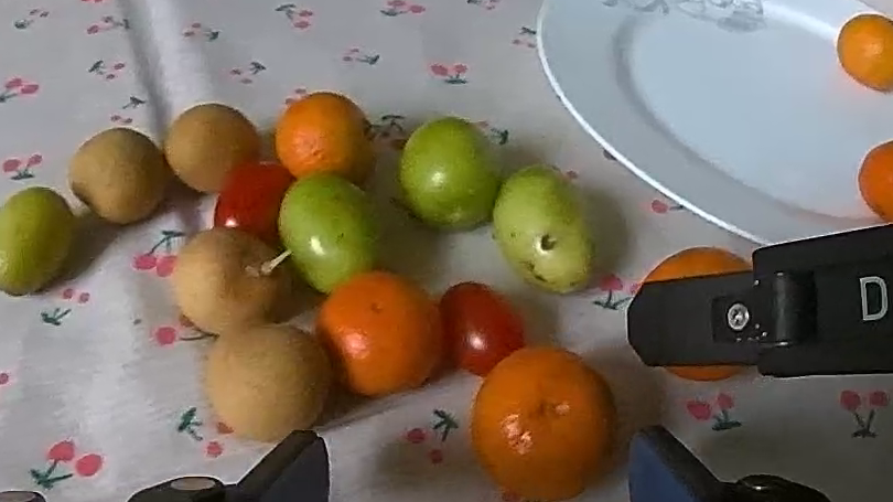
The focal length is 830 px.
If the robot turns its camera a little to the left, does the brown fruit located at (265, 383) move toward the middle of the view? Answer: Yes
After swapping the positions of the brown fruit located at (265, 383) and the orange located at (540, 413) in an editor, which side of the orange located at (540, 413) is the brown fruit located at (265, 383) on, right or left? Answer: Right
